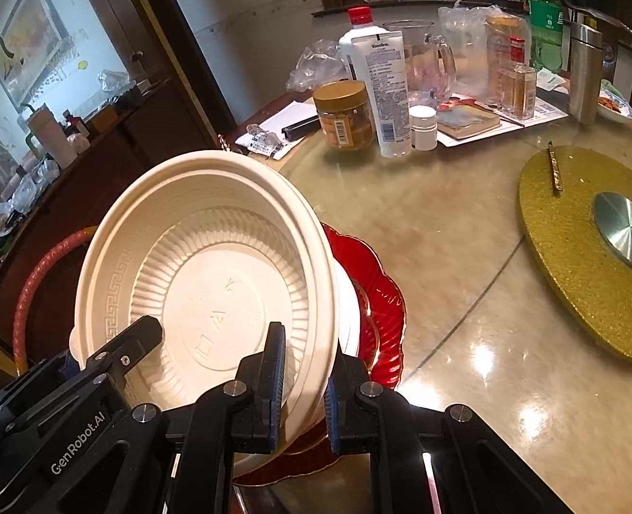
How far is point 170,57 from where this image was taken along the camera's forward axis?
1044 millimetres

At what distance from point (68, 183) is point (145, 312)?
941 millimetres

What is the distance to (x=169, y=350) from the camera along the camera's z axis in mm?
148

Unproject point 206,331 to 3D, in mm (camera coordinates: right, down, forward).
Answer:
(-59, 40, 148)

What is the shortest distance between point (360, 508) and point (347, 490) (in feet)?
0.061

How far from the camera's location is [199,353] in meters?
0.145

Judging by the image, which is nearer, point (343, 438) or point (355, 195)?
point (343, 438)

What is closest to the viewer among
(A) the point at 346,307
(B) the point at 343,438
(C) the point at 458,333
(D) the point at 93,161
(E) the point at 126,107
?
(B) the point at 343,438

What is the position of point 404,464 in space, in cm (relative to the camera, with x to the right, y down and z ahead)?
(2.0, 4.6, 5.1)

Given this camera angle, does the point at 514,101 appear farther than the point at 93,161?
No

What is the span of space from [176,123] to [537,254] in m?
1.421

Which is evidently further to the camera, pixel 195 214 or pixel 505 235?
pixel 505 235

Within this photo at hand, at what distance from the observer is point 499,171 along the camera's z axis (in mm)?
323

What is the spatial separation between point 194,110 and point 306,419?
1562 millimetres

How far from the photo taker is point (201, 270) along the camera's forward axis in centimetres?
15.6

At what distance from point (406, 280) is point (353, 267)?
88mm

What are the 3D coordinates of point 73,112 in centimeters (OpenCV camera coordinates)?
(-92.5, -57.3, 74.6)

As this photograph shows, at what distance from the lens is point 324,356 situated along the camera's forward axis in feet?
0.298

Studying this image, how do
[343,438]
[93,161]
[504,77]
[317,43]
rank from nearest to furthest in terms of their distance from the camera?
[343,438], [504,77], [317,43], [93,161]

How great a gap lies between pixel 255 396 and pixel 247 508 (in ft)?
0.625

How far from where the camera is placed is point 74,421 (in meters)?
0.059

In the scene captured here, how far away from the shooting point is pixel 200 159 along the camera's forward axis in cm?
12.4

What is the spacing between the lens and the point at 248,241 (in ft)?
0.489
